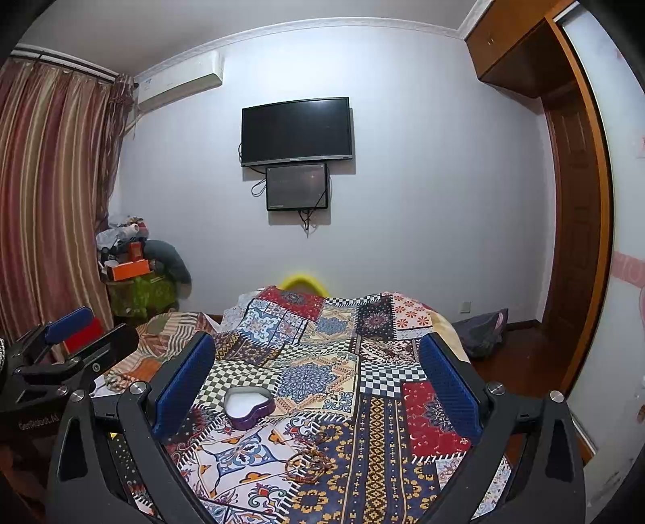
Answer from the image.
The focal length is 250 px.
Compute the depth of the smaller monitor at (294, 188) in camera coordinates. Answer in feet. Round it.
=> 5 feet
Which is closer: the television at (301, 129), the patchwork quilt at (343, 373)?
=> The patchwork quilt
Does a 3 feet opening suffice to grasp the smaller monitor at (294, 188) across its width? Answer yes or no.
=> Yes
